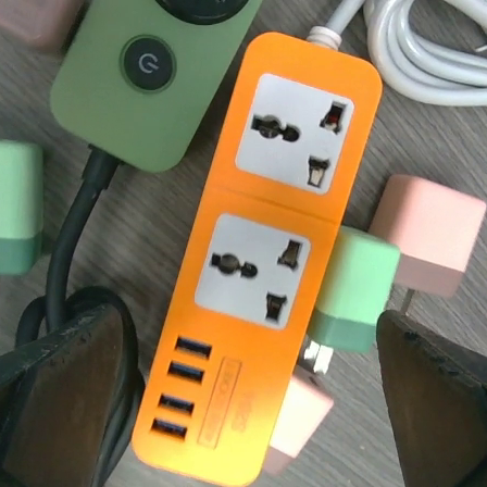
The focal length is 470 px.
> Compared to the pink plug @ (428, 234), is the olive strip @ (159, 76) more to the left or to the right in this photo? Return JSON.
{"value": "left"}
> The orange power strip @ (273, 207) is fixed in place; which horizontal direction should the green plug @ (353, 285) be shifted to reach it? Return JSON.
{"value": "left"}
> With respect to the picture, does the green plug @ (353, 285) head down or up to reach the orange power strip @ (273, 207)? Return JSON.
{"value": "up"}
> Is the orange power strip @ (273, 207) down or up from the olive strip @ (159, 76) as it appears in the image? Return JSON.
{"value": "down"}
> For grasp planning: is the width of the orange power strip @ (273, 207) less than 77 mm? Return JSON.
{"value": true}
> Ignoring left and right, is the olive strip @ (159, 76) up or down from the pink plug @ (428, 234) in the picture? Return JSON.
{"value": "up"}
